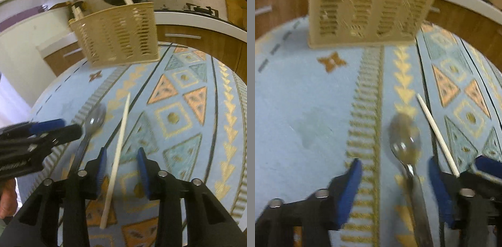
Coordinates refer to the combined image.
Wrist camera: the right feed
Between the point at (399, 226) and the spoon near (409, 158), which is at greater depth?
The spoon near (409, 158)

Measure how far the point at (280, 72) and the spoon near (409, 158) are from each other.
19.0 cm

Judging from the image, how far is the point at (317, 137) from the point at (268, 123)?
5.9 cm

